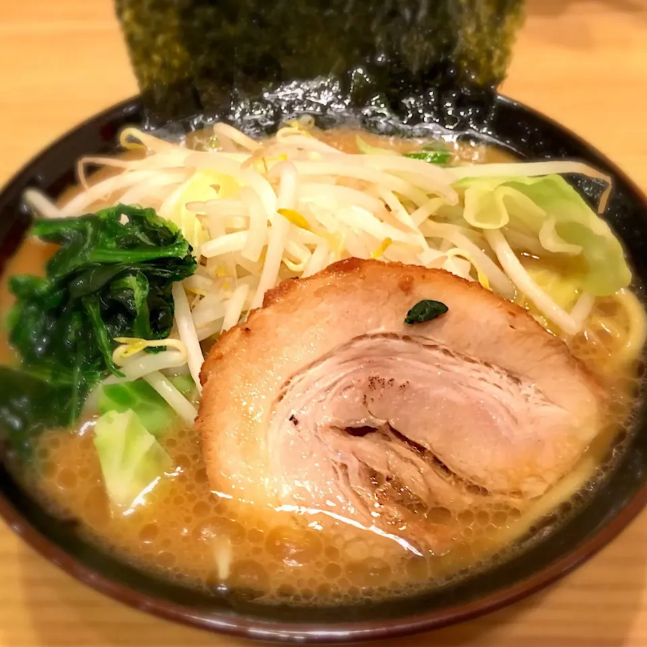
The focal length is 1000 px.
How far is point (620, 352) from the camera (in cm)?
28.3
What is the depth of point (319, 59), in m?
0.355
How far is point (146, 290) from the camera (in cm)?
26.9
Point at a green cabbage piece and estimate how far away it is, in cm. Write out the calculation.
Location: (549, 223)
Endpoints: (463, 178), (630, 270)
Apparent size = √((630 - 463)² + (270 - 178)²) = 191 px
Real size ≈ 5.6 cm
Distance = focal length × real size / apparent size = 1000 × 5.6 / 191 = 29.3 cm
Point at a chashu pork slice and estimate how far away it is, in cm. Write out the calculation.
Location: (389, 399)
Endpoints: (203, 399), (600, 399)
Apparent size = 600 - 203 = 397 px
Real size ≈ 10.1 cm
Distance = focal length × real size / apparent size = 1000 × 10.1 / 397 = 25.4 cm
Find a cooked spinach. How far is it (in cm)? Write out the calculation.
Location: (425, 311)
Endpoints: (404, 318), (445, 304)
Apparent size = √((445 - 404)² + (318 - 304)²) = 43 px
Real size ≈ 1.1 cm
Distance = focal length × real size / apparent size = 1000 × 1.1 / 43 = 25.6 cm
